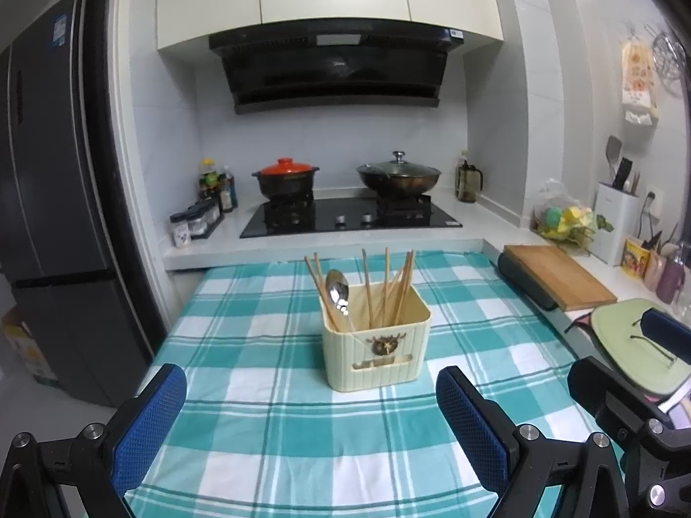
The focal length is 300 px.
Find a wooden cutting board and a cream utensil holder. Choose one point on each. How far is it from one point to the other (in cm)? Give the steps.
Wooden cutting board: at (553, 268), depth ~ 56.8 cm
Cream utensil holder: at (366, 358), depth ~ 41.5 cm
Gap in the image plane ~ 54.8 cm
Depth gap = 56.8 - 41.5 = 15.3 cm
Total distance = sqrt(gap in the image plane**2 + depth gap**2) = sqrt(54.8**2 + 15.3**2) = 56.9 cm
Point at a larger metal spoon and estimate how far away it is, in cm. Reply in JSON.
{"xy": [337, 286], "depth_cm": 47.9}
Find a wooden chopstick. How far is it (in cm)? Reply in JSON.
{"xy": [366, 288], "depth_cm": 49.5}
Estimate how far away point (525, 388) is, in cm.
38.7
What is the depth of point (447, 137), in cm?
117.1
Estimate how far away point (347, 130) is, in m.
1.19
